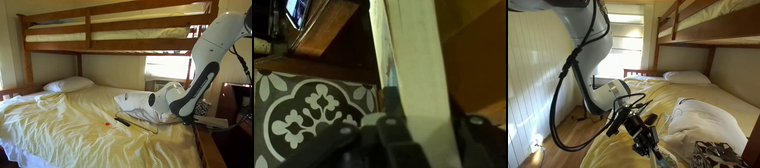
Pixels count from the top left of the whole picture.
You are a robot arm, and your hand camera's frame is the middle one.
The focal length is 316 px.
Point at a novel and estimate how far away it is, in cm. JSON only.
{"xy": [417, 41], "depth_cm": 13.5}
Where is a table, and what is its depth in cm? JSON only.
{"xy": [331, 25], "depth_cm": 106.3}
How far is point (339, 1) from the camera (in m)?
0.966
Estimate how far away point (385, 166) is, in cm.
10.6
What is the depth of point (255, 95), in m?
0.263
